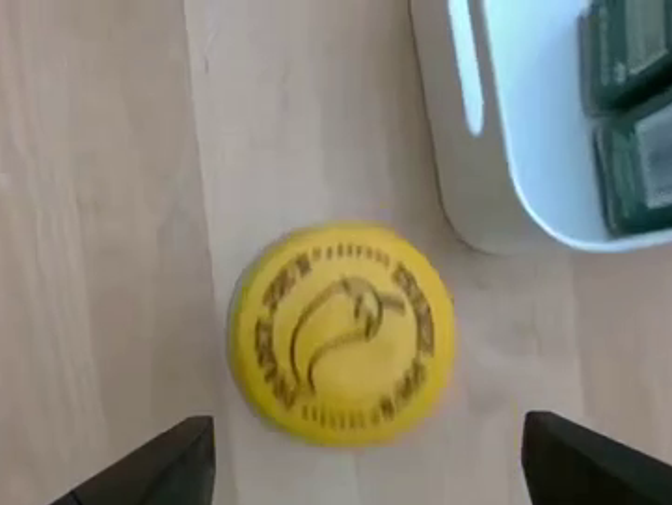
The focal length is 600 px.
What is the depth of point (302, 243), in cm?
12.4
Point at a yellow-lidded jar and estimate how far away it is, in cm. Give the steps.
Position in the image: (343, 336)
Opposite edges: (228, 334), (453, 334)
Apparent span = 453 - 228 = 225 px
Real span ~ 4.7 cm
Distance from the camera = focal length * real span / apparent span = 600 * 4.7 / 225 = 12.5 cm
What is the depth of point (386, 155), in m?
0.233
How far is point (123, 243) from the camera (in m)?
0.226
